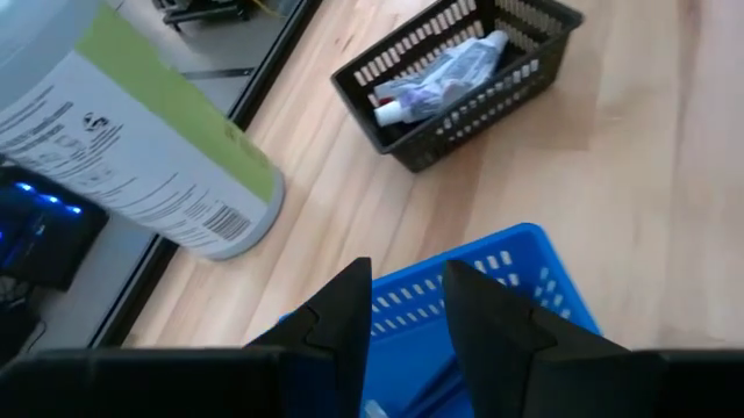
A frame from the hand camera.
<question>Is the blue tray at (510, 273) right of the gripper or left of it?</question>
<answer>right</answer>
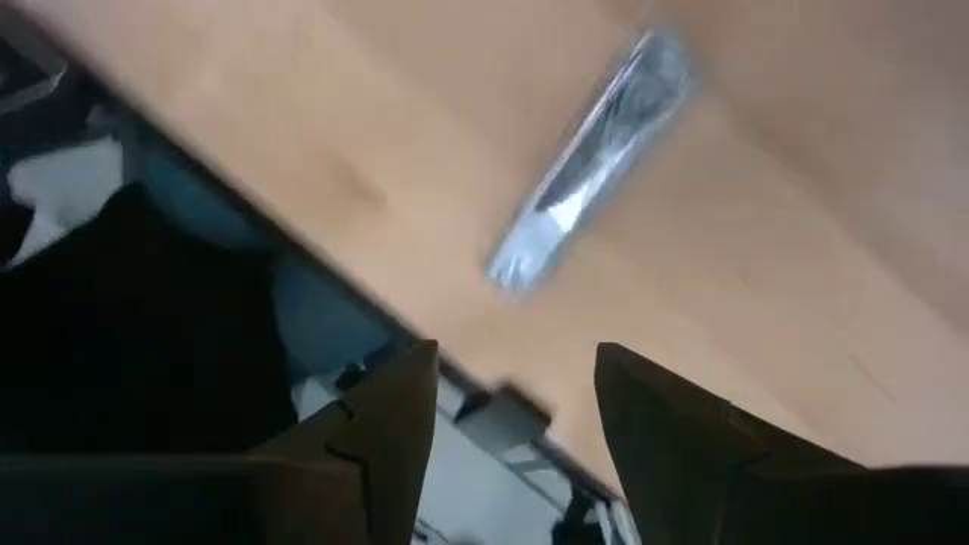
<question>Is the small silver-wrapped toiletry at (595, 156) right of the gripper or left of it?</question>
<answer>right</answer>
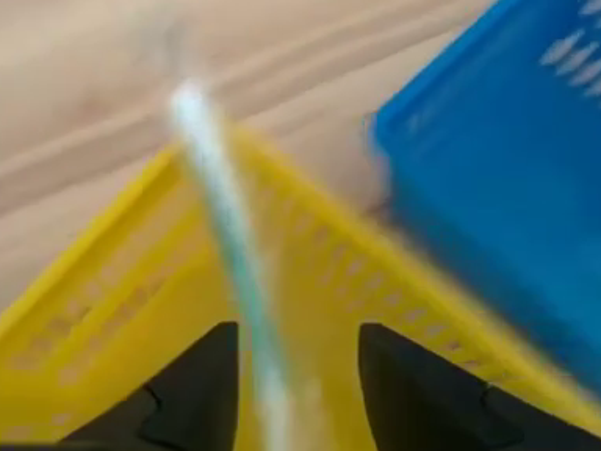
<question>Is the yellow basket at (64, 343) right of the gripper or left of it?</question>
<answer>left</answer>
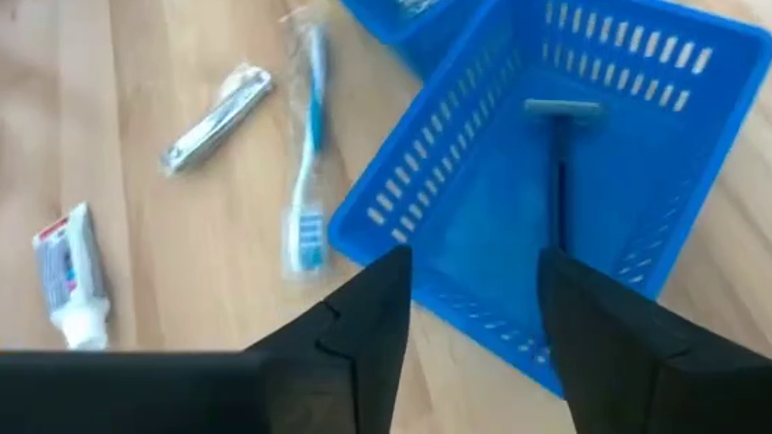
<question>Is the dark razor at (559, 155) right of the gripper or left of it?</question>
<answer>right</answer>
